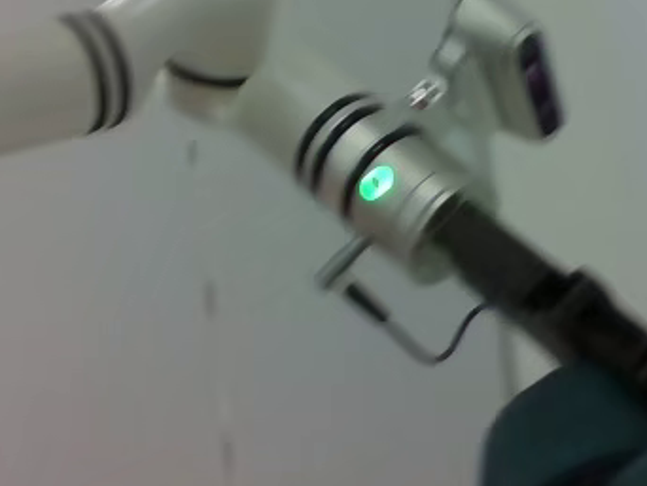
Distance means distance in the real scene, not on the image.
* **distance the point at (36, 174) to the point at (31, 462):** 1ft.
